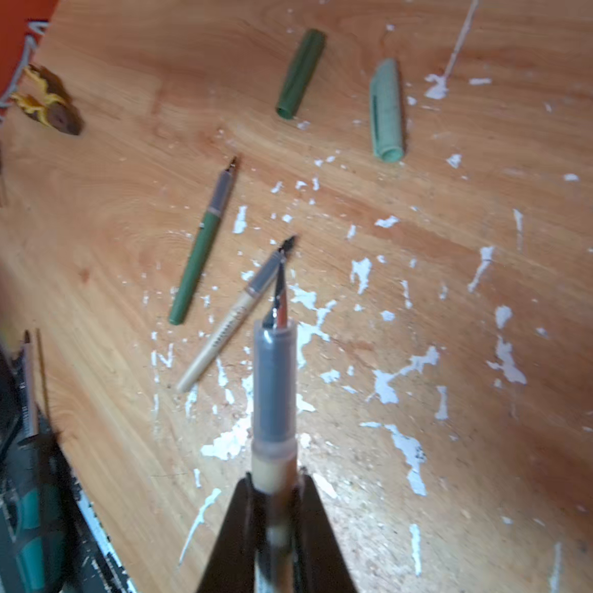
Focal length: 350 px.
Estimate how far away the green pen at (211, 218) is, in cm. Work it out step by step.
True size ~ 12.2 cm
Endpoints: (174, 324), (233, 157)
Size in the image = sqrt((233 - 174)**2 + (324 - 157)**2) = 177 px
Depth = focal length * true size / size in the image = 350 * 12.2 / 177 = 24.1 cm
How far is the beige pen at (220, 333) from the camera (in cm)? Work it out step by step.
True size ~ 12.3 cm
Endpoints: (178, 390), (295, 237)
Size in the image = sqrt((295 - 178)**2 + (390 - 237)**2) = 193 px
Depth = focal length * true size / size in the image = 350 * 12.3 / 193 = 22.3 cm
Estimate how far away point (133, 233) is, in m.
0.303
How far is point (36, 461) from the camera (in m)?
0.277
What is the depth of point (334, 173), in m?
0.218
